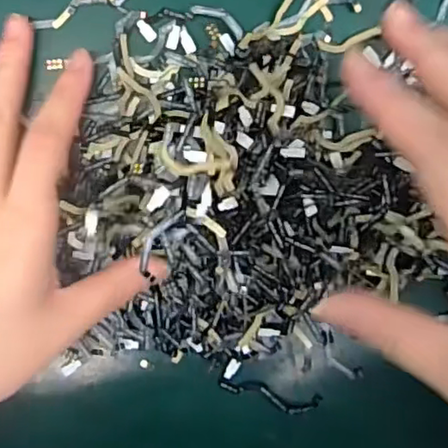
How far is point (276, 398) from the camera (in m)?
0.307
